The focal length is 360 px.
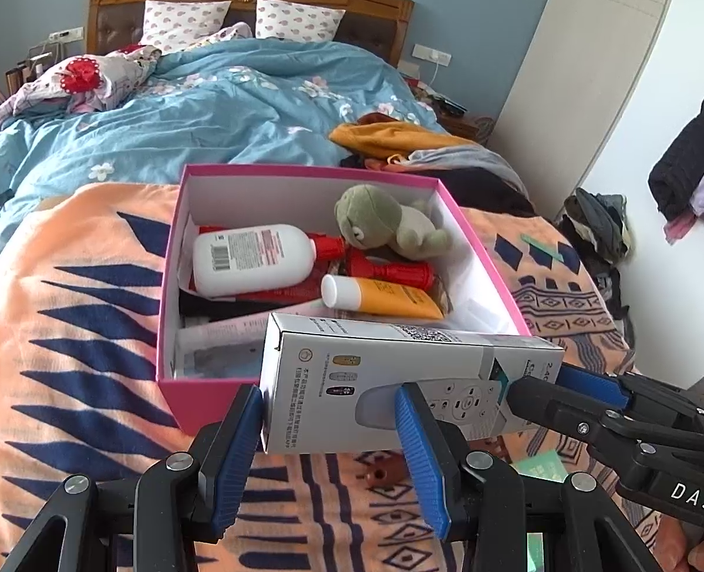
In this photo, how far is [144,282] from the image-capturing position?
0.348 m

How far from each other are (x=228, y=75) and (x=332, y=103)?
353mm

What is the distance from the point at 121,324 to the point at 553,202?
207.7 cm

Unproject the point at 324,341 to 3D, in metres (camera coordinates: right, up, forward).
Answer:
(-0.008, -0.017, 0.109)

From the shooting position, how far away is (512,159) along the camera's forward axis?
208.0 cm

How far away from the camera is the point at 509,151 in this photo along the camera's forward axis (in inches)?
82.40

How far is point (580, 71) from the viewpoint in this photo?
1.439 metres

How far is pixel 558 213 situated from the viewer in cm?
175.1

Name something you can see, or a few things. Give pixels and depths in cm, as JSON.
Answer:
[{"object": "pink box", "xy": [212, 404], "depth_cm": 21.7}, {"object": "white bottle", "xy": [253, 260], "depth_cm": 32.8}]

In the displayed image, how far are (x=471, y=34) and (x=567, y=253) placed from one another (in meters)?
1.865

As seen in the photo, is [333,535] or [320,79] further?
[320,79]

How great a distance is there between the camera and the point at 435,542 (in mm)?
250

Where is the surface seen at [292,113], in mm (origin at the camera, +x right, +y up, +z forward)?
(-164, 500, 949)

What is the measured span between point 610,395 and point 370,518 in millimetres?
204

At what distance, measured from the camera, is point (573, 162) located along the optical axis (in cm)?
161.4

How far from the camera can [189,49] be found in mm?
1097

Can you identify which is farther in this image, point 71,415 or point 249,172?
point 249,172

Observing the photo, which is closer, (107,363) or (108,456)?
(108,456)
